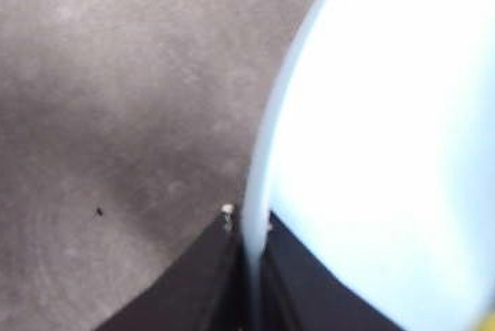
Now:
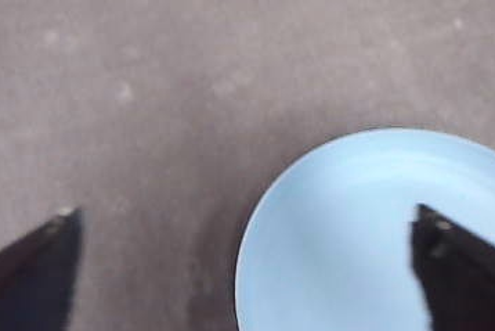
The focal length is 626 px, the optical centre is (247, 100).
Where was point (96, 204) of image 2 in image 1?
out of view
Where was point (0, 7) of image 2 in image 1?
out of view
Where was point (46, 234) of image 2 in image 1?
on the gripper
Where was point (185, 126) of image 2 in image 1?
out of view
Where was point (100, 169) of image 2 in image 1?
out of view
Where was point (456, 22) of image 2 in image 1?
out of view
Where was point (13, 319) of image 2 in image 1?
on the gripper
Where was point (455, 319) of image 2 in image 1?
on the gripper
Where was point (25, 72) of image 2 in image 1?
out of view
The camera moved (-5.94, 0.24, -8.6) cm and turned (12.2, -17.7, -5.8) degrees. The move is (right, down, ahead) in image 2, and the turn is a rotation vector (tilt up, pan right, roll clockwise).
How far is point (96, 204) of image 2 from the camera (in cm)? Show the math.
Match in image 1: out of view, so can't triangulate
Depth by eye ≈ 39.9 cm
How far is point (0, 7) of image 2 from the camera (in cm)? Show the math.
Match in image 1: out of view, so can't triangulate
Depth by eye ≈ 50.0 cm
